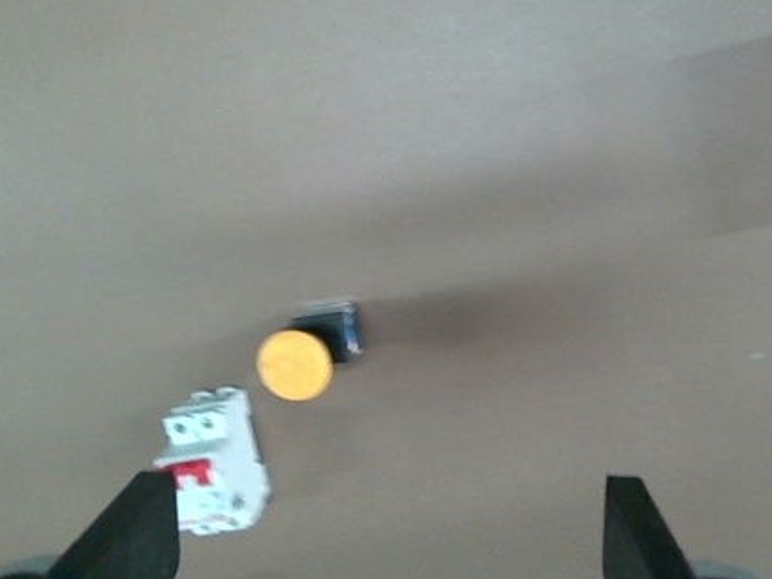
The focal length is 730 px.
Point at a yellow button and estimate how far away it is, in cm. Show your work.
Position in the image: (293, 358)
Endpoints: (258, 365), (331, 365)
Apparent span = 331 - 258 = 73 px
True span: about 4.0 cm
Distance = focal length * true span / apparent span = 730 * 4.0 / 73 = 40.0 cm
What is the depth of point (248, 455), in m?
0.458
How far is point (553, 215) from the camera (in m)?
0.449
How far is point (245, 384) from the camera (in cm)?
47.0
